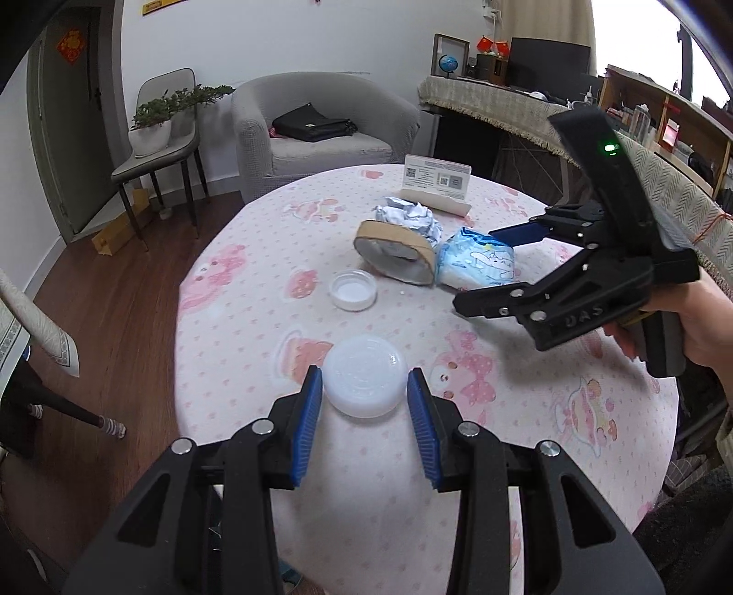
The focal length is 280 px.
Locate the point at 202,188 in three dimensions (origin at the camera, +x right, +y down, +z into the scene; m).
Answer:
(-0.954, -0.676, 1.360)

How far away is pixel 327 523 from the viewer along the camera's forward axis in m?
0.094

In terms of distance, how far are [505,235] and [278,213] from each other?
0.709ft

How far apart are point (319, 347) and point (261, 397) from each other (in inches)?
1.75

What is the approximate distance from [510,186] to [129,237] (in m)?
2.221

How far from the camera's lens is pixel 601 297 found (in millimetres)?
96

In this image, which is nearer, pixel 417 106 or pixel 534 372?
pixel 534 372

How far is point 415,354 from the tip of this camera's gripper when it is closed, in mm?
42

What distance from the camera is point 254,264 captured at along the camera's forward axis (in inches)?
8.11

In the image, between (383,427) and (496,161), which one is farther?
(496,161)

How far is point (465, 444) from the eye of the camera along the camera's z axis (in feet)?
0.225

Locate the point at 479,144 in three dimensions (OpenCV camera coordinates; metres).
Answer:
(0.673, -0.922, 1.353)

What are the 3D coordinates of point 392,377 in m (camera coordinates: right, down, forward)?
(0.013, 0.034, 0.126)

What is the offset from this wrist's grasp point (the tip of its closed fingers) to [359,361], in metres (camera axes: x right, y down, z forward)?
(-0.002, -0.007, 0.001)

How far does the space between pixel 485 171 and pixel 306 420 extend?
1.815 metres

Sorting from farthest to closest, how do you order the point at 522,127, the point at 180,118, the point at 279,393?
the point at 180,118 > the point at 522,127 > the point at 279,393

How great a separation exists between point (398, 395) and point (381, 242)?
105 mm

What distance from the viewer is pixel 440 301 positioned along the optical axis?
19.1 cm

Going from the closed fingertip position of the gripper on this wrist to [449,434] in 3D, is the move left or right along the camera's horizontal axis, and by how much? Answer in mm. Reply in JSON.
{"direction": "right", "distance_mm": 26}

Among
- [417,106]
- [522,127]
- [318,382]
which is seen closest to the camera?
[318,382]

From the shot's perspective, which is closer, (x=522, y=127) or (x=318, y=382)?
(x=318, y=382)

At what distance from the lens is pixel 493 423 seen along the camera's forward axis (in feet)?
0.426

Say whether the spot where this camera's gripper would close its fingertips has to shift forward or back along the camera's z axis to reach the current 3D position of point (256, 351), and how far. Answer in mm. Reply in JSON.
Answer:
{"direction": "forward", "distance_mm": 23}

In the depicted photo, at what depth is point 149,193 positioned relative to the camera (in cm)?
121.0

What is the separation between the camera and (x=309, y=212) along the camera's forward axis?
26.5 cm

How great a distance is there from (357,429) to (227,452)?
0.076 metres

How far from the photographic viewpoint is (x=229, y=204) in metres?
1.337
